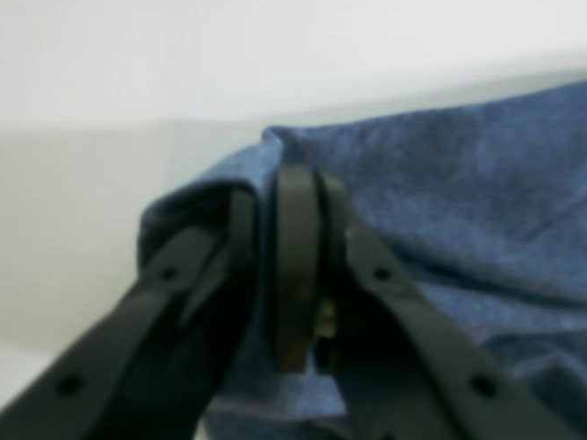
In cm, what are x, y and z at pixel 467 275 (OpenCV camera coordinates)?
(5.0, 1.6, 13.8)

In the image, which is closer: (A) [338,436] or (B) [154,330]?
(B) [154,330]

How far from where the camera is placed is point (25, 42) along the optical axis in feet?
0.418

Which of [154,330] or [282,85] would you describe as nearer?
[154,330]

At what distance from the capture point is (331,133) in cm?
13.2

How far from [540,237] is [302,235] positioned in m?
0.081

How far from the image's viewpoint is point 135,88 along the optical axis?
133mm

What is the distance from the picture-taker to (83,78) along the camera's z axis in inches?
5.15

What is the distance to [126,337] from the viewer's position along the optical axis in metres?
0.069

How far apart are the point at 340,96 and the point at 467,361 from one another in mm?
95

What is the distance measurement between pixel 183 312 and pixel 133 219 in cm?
6.7

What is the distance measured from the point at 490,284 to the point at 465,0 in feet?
0.274

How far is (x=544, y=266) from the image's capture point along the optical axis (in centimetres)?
13.8

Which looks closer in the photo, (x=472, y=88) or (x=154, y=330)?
(x=154, y=330)

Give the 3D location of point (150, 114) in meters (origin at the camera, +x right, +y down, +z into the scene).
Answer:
(-0.040, -0.030, 0.135)

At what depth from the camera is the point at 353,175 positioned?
0.131m

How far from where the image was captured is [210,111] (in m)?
0.138

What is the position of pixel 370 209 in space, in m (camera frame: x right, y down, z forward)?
(0.021, -0.003, 0.132)

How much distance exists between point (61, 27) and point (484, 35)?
12.1 centimetres

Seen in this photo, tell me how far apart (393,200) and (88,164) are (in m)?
0.086

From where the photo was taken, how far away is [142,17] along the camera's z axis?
0.430 feet
